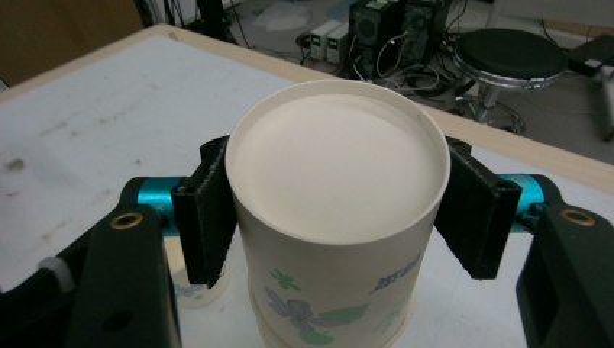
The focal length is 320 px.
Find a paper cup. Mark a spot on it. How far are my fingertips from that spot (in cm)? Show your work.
Where the fingertips would meet: at (331, 192), depth ≈ 11.2 cm
Paper cup: at (338, 155), depth ≈ 9.3 cm
Ahead = object depth - fingertip depth = 9.3 - 11.2 = -1.9 cm
Right of the fingertips ≈ 0.0 cm
Down from the fingertips ≈ -1.2 cm
Straight-line distance = √(ahead² + right² + down²) = √((-1.9)² + 0.0² + (-1.2)²) = 2.2 cm
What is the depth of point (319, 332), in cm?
9.9
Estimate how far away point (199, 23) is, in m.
1.406
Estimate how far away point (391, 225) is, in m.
0.079
